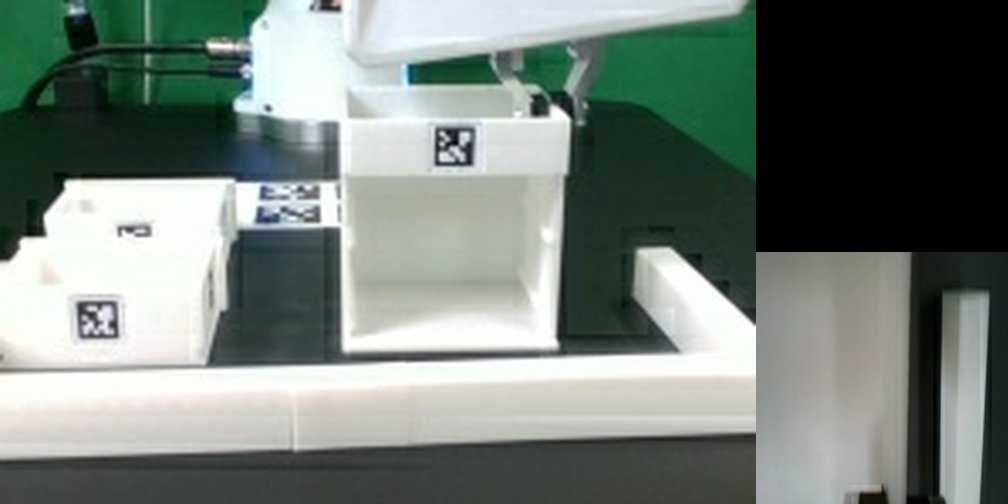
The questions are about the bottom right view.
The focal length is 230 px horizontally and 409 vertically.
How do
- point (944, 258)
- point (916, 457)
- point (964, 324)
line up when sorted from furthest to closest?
point (916, 457), point (944, 258), point (964, 324)

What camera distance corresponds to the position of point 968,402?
166mm

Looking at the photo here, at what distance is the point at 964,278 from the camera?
182 millimetres

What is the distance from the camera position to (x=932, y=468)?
0.669ft

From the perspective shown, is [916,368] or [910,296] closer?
[910,296]

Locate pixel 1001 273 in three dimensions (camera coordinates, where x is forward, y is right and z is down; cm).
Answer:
(18.6, 9.4, -4.6)

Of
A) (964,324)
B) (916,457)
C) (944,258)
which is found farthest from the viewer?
(916,457)

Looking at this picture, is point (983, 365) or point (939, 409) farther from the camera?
point (939, 409)

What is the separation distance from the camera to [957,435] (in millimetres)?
170

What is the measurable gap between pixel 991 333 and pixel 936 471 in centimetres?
7.9

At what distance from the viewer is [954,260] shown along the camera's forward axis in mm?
179

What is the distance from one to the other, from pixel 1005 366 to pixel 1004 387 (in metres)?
0.010

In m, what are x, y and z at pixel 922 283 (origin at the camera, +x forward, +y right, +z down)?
(0.178, 0.031, -0.040)

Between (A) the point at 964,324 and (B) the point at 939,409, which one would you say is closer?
(A) the point at 964,324

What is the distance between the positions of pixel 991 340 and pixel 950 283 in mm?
46

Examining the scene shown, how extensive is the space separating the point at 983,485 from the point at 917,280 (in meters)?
0.123

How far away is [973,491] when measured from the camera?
180 millimetres

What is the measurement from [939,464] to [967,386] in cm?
5.8

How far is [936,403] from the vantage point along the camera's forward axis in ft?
0.641

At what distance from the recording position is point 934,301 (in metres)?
0.181

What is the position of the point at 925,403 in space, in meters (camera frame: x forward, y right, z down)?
(0.193, 0.036, 0.012)

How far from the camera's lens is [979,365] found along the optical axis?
0.533 feet

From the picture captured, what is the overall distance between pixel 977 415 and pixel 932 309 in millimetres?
56
